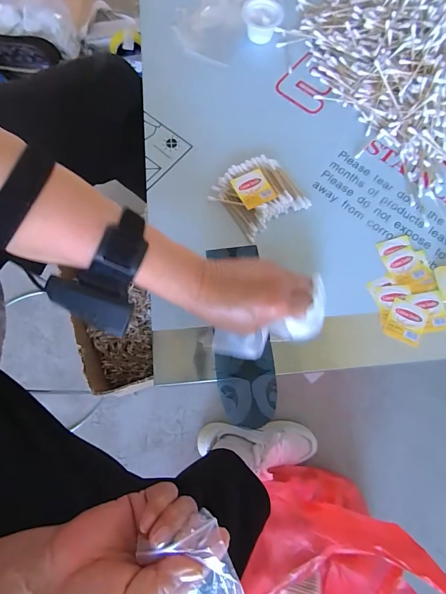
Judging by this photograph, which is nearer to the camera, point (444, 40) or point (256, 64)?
point (444, 40)

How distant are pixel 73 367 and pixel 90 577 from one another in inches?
24.74

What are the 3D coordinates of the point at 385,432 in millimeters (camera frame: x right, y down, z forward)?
(374, 314, 769)

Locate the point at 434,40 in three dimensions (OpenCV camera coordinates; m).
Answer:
(0.239, -0.290, 0.377)

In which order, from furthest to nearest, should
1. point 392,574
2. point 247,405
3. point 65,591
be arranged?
point 392,574 > point 247,405 > point 65,591

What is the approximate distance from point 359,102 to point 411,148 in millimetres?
90

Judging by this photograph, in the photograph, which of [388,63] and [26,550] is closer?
[26,550]

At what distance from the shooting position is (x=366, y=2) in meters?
0.43

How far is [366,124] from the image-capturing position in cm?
42.4

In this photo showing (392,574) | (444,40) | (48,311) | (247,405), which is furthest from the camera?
(48,311)

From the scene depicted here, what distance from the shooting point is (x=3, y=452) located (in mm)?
330

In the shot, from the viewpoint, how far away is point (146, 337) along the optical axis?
0.74 metres

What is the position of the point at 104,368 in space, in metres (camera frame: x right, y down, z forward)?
(-0.260, 0.156, 0.728)

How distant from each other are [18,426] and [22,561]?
6.07 inches

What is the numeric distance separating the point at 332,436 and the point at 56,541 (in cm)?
67.5

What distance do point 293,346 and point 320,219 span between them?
160mm

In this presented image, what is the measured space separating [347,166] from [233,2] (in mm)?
296

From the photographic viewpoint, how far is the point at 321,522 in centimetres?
53.4

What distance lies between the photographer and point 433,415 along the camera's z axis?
72.8 centimetres

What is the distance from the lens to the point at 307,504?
2.058 feet

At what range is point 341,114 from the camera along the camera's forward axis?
43.6 centimetres

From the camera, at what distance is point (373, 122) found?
420 millimetres
